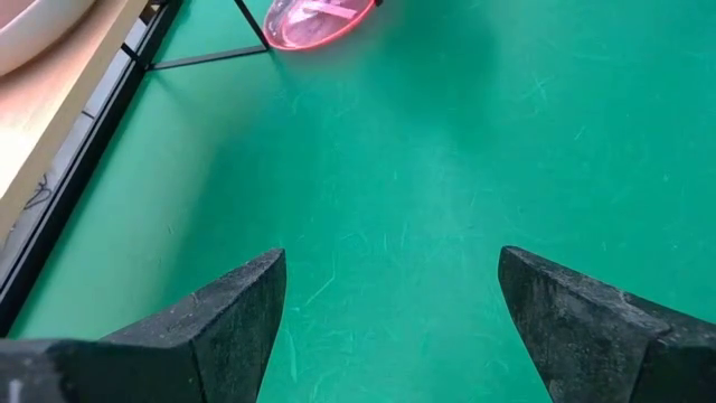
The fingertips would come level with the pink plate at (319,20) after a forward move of 15.0 in.
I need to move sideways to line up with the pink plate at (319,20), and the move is 2.4 in to the left.
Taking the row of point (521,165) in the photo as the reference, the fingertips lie below it.
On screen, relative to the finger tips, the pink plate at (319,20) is higher.
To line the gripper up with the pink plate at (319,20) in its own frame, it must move 4.5 in up.
